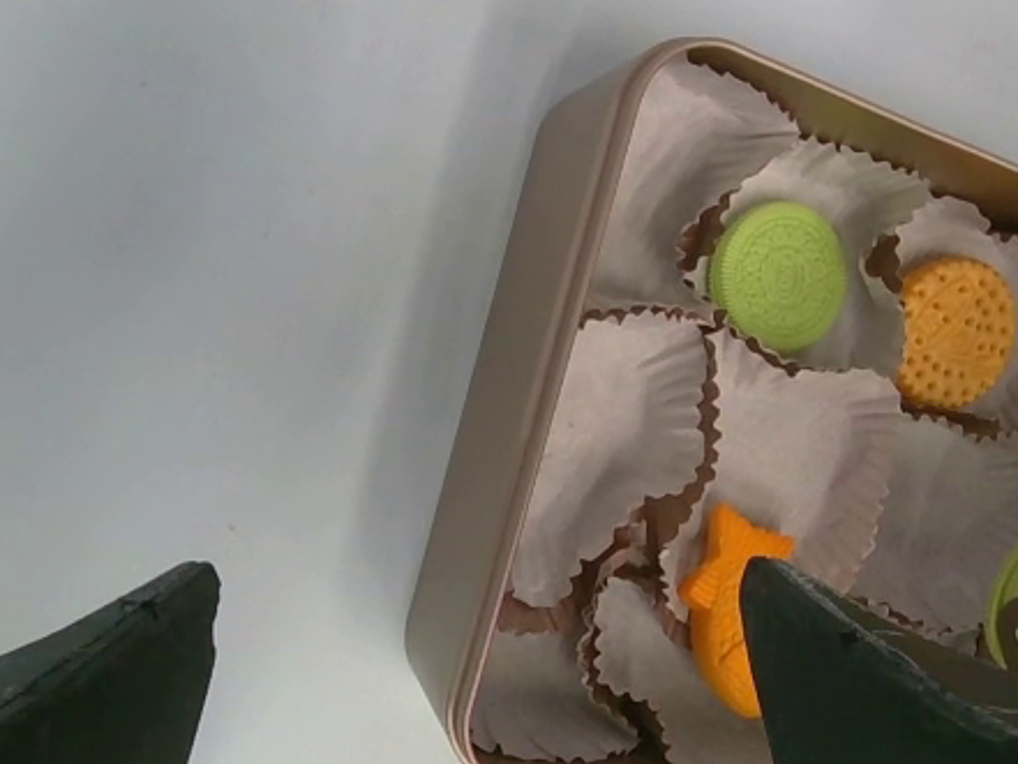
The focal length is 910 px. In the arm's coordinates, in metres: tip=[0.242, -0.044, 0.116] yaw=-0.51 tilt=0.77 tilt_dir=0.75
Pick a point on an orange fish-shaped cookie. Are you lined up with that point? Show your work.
Orange fish-shaped cookie: at (735, 541)
Going straight down, the gripper lands at: (371, 481)
Gap right in the picture ≈ 0.105 m
Gap up in the picture ≈ -0.022 m
Picture right, in the arm's axes = (cos(yaw), sin(yaw)) = (cos(-0.51), sin(-0.51)) = (0.873, -0.488)
Picture up, in the arm's axes = (-sin(yaw), cos(yaw)) = (0.488, 0.873)
Move = gap right * picture right + gap up * picture up = 0.105 * (0.873, -0.488) + (-0.022) * (0.488, 0.873) = (0.081, -0.070) m
New position = tip + move = (0.242, -0.044) + (0.081, -0.070) = (0.323, -0.114) m
Length of the move = sqrt(0.081^2 + (-0.070)^2) = 0.107 m
Lined up (within 0.02 m)? 0.107 >= 0.02, so no
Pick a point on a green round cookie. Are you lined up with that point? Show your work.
Green round cookie: at (781, 259)
Going straight down, the gripper lands at: (371, 481)
Gap right in the picture ≈ 0.119 m
Gap up in the picture ≈ 0.061 m
Picture right, in the arm's axes = (cos(yaw), sin(yaw)) = (cos(-0.51), sin(-0.51)) = (0.873, -0.488)
Picture up, in the arm's axes = (-sin(yaw), cos(yaw)) = (0.488, 0.873)
Move = gap right * picture right + gap up * picture up = 0.119 * (0.873, -0.488) + 0.061 * (0.488, 0.873) = (0.134, -0.005) m
New position = tip + move = (0.242, -0.044) + (0.134, -0.005) = (0.376, -0.049) m
Length of the move = sqrt(0.134^2 + (-0.005)^2) = 0.134 m
Lined up (within 0.02 m)? 0.134 >= 0.02, so no
